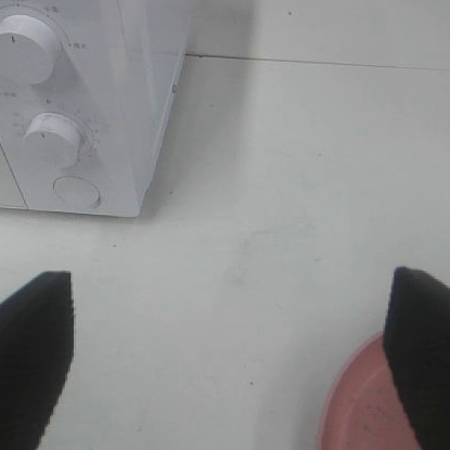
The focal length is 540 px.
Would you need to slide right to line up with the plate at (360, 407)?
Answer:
Yes
